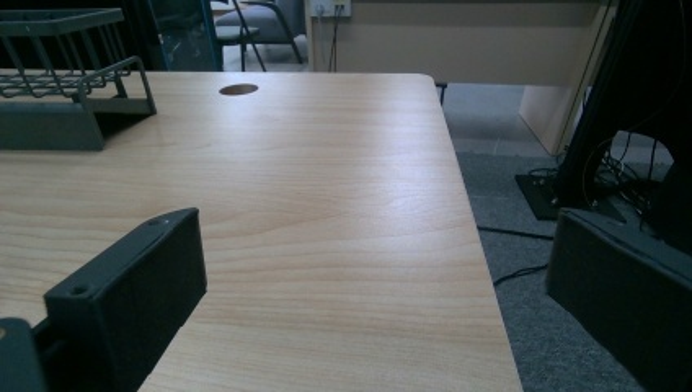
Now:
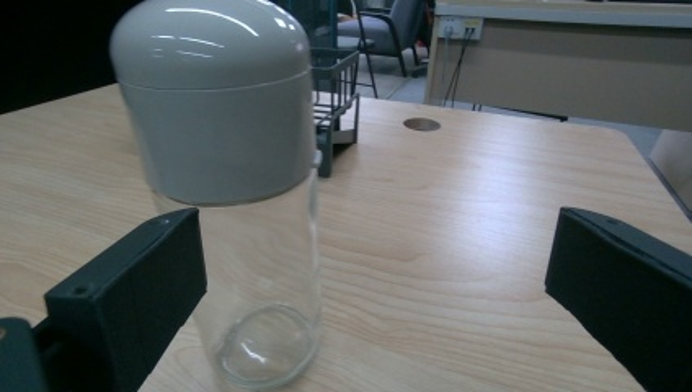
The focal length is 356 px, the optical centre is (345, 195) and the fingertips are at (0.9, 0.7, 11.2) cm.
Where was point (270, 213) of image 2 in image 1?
out of view
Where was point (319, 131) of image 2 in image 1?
[73, 100]
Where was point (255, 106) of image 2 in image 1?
out of view
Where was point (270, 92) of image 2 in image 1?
out of view
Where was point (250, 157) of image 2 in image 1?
out of view
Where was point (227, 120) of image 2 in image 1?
out of view
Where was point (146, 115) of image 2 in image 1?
out of view
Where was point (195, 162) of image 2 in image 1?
out of view
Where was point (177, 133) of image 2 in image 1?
out of view
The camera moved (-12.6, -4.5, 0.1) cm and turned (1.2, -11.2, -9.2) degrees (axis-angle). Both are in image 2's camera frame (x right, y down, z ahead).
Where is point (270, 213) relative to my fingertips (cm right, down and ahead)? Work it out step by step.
Same point in image 1: out of view, so can't triangulate
Depth by eye ≈ 14.0 cm
Right of the camera = (x - centre x) × depth / focal length = (270 - 345) × 14.0 / 356 = -2.9 cm
Down from the camera = (y - centre y) × depth / focal length = (213 - 195) × 14.0 / 356 = 0.7 cm
From the fingertips = (right, down, depth) - fingertips = (-2.9, 0.7, 14.0) - (0.9, 0.7, 11.2) = (-3.8, 0.0, 2.8) cm
Between the fingers? no
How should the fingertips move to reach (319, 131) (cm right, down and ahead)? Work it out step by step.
Same point in image 1: (73, 100)
Lens distortion: small
Corrected for the turn = (73, 100) rotated by (-1.2, 11.2, 9.2) degrees = (186, 86)
Shift in x = 186 - 319 = -133 px
Pixels from centre = 186 - 345 = -159 px
Depth = (focal length × move right - pixels from centre × move ahead) / shift = (356 × (-12.6) - (-159) × 0.1) / (-133) = (-4485.6 - (-15.9)) / (-133) = -4469.7 / (-133) = 33.6 cm
Right of the camera = (x - centre x) × depth / focal length = (319 - 345) × 33.6 / 356 = -2.5 cm
Down from the camera = (y - centre y) × depth / focal length = (131 - 195) × 33.6 / 356 = -6.0 cm
From the fingertips = (right, down, depth) - fingertips = (-2.5, -6.0, 33.6) - (0.9, 0.7, 11.2) = (-3.4, -6.7, 22.4) cm
Between the fingers? no
